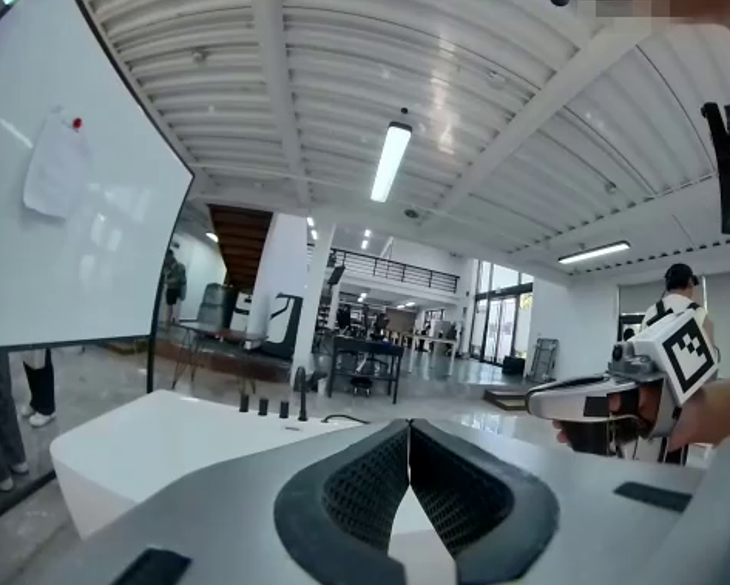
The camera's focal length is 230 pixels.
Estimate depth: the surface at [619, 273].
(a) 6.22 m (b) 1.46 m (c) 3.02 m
(c) 3.02 m
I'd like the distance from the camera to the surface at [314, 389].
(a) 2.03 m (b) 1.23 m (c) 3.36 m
(c) 3.36 m
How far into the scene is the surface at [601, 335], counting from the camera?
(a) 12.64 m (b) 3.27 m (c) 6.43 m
(b) 3.27 m
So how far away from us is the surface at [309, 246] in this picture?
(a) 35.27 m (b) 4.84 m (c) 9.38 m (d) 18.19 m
(b) 4.84 m
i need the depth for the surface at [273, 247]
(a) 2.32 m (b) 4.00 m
(b) 4.00 m
